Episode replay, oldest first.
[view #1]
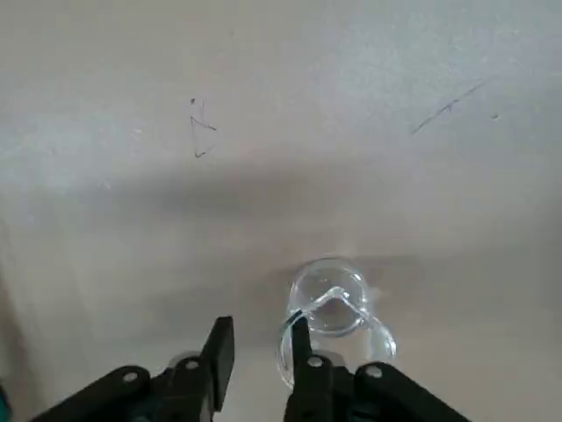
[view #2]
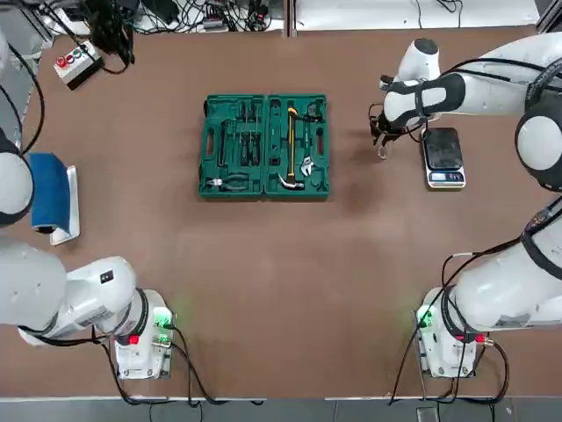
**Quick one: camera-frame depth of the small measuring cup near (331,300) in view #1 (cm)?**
roughly 20.2 cm

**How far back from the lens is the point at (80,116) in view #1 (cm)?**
roughly 19.1 cm

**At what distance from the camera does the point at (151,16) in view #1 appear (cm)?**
roughly 17.6 cm

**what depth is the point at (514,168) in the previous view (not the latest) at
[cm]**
roughly 17.5 cm

